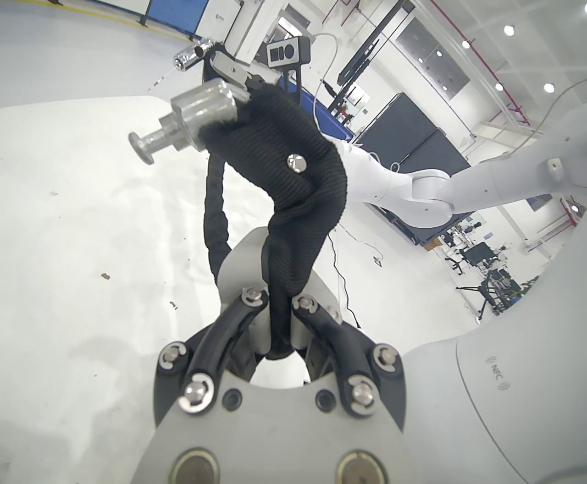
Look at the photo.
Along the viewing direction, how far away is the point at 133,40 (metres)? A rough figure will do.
Around 2.4 meters.

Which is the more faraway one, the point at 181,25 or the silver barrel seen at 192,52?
The point at 181,25.

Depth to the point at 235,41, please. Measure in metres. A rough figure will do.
Around 4.2 meters.

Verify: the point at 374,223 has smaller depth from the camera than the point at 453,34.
Yes.

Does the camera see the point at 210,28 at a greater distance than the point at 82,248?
Yes.

